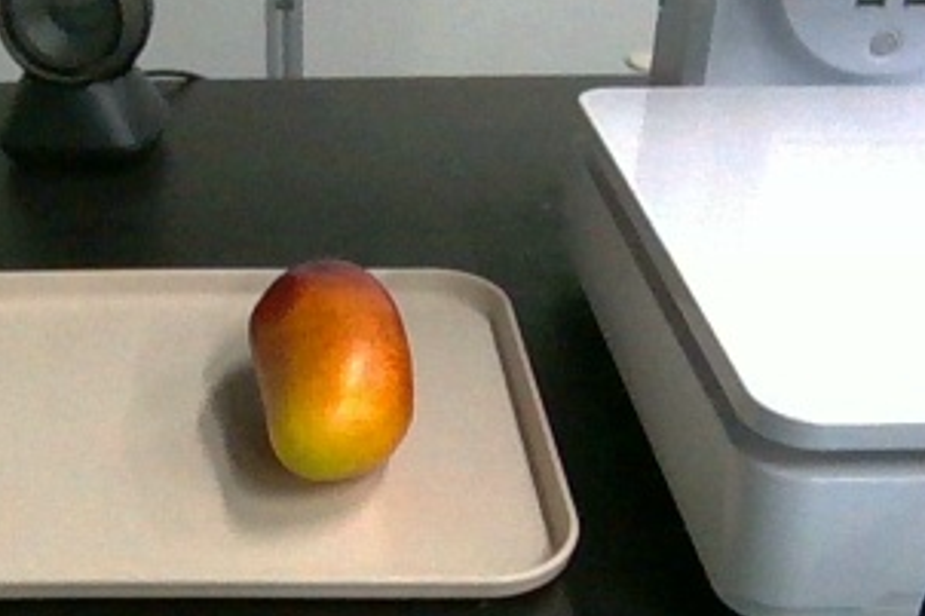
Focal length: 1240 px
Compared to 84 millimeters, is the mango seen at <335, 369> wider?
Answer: No
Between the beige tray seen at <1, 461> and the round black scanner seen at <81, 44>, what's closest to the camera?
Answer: The beige tray
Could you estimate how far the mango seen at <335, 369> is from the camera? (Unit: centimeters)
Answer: 44.2 centimeters
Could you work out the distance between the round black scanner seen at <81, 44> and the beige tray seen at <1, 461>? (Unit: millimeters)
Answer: 328 millimeters
